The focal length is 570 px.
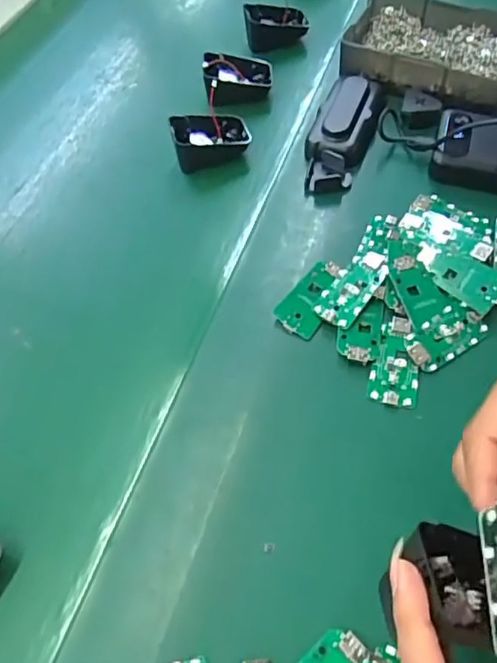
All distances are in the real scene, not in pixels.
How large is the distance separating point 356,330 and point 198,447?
0.132m

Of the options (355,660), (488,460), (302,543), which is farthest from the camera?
(302,543)

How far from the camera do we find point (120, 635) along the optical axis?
329 millimetres

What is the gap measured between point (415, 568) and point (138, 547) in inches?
6.67

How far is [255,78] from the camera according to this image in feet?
1.804

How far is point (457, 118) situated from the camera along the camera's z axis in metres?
0.480

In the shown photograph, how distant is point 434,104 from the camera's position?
49.8 cm

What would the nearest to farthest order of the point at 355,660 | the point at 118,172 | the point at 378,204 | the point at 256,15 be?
the point at 355,660 < the point at 378,204 < the point at 118,172 < the point at 256,15

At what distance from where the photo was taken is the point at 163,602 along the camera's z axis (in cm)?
33.2

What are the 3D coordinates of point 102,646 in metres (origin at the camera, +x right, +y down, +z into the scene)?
(-0.075, 0.163, 0.328)

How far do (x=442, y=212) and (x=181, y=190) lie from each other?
23.0cm

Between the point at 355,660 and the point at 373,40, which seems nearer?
the point at 355,660

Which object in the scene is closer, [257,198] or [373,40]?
[257,198]

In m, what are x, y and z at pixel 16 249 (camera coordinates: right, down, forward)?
(-0.205, -0.075, 0.517)

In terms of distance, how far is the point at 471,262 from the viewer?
15.94 inches

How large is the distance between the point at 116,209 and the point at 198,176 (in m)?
0.080

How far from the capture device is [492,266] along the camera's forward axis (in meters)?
0.402

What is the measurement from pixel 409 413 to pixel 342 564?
100 millimetres

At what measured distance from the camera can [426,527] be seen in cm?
25.7

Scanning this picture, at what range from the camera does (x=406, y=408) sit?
1.234 feet

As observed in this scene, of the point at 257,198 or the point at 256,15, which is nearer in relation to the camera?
the point at 257,198

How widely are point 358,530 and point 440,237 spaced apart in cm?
21.8

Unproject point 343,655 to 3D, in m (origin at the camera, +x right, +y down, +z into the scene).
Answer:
(0.049, 0.161, 0.308)
